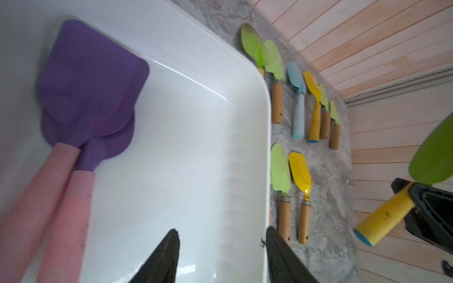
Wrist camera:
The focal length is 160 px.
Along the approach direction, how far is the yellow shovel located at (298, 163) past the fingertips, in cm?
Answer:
about 24.0 centimeters
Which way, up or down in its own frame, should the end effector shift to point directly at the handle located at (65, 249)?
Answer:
down
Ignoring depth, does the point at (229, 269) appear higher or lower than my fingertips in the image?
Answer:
lower
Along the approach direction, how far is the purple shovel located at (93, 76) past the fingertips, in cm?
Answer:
about 10.0 centimeters
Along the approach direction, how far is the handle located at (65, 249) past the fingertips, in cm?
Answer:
about 0.9 centimeters
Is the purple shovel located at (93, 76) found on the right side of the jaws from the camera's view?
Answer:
no
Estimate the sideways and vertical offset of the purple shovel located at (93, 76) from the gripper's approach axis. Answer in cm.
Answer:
12.3 centimeters to the left, 7.5 centimeters up
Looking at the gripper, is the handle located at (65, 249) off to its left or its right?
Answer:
left
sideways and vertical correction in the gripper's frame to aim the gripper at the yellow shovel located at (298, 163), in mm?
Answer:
172 millimeters to the right, 110 millimeters down
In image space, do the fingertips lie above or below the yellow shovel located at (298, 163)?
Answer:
below
